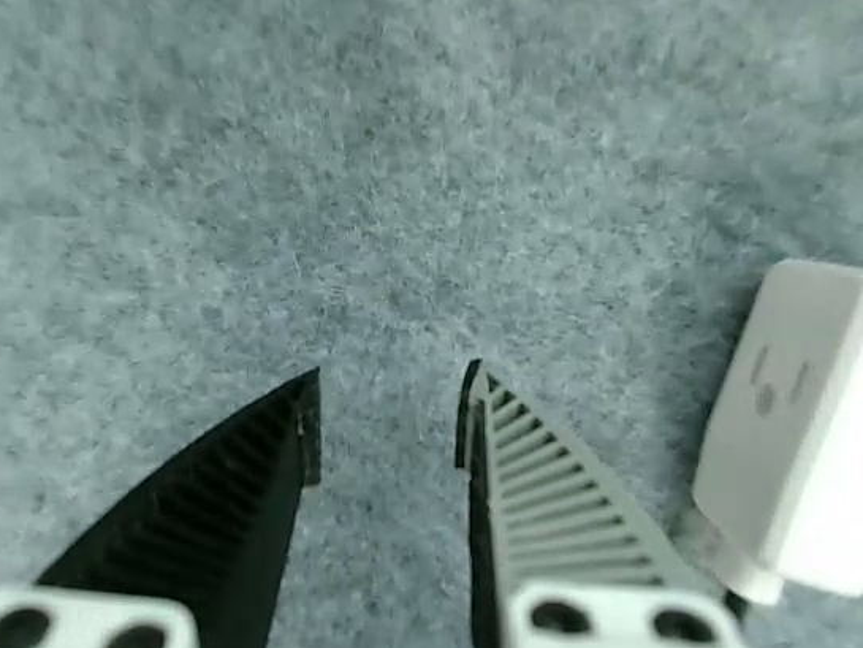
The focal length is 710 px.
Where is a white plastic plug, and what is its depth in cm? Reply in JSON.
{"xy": [779, 542], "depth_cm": 10.6}
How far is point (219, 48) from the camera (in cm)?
14.2
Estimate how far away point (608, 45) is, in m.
0.130
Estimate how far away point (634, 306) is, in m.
0.132
